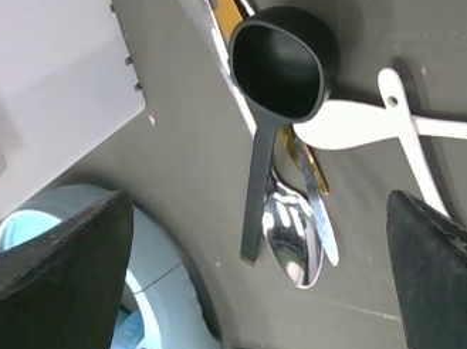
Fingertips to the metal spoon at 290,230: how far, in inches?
About 5.7 inches
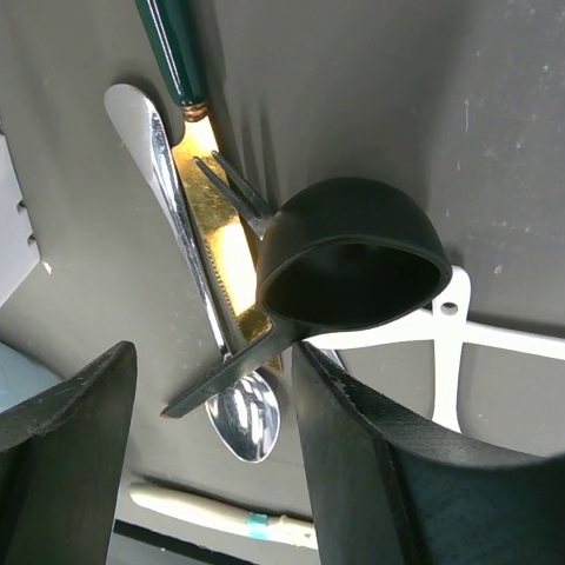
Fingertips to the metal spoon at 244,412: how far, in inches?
About 2.6 inches
